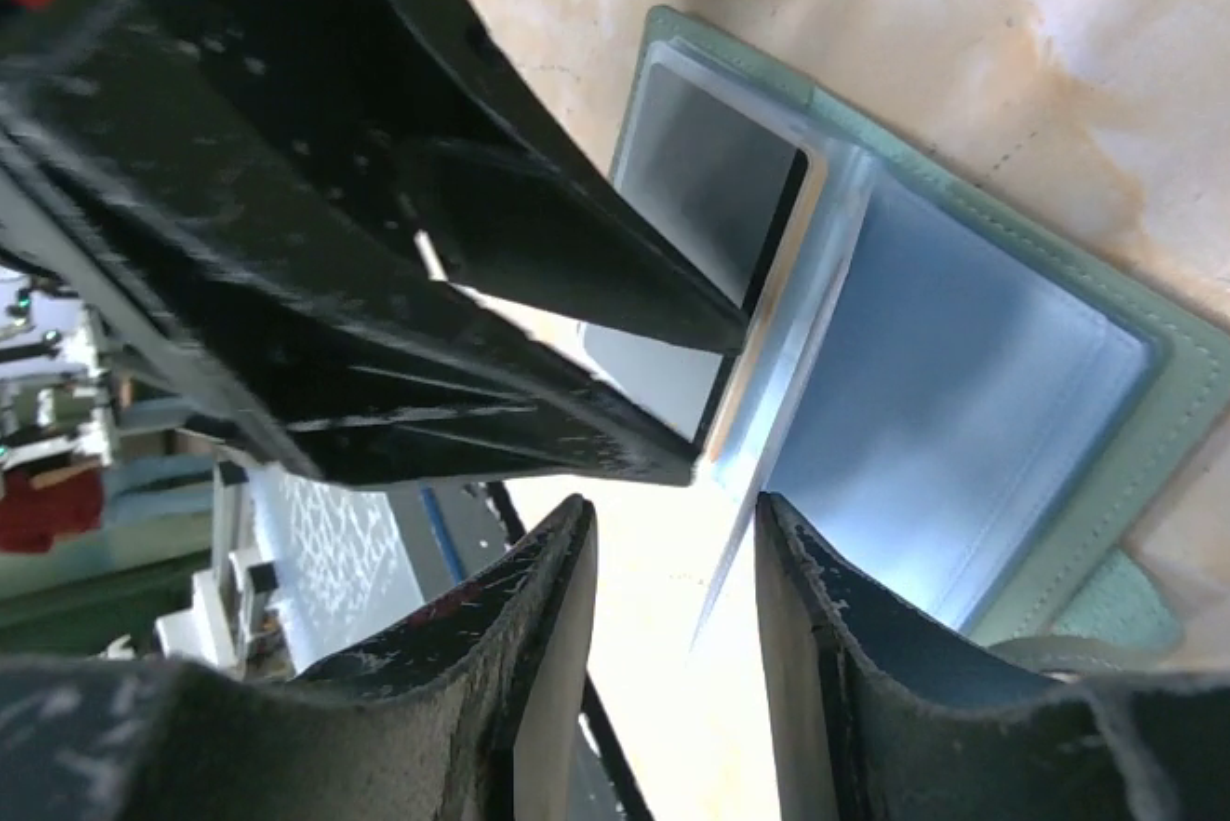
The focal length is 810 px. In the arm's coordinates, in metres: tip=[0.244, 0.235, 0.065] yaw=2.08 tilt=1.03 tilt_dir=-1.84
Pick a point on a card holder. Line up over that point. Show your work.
Card holder: at (1191, 375)
Going straight down, the gripper lands at: (841, 460)
Error right in the picture ≈ 0.067 m
Error up in the picture ≈ 0.029 m
Picture right, in the arm's axes = (cos(yaw), sin(yaw)) = (cos(2.08), sin(2.08)) = (-0.487, 0.873)
Picture up, in the arm's axes = (-sin(yaw), cos(yaw)) = (-0.873, -0.487)
Move = error right × picture right + error up × picture up = 0.067 × (-0.487, 0.873) + 0.029 × (-0.873, -0.487) = (-0.058, 0.044) m
New position = tip + move = (0.244, 0.235) + (-0.058, 0.044) = (0.186, 0.279) m
Distance to move = √((-0.058)² + 0.044²) = 0.073 m
Lined up before moving (within 0.02 m)? 0.073 ≥ 0.02, so no
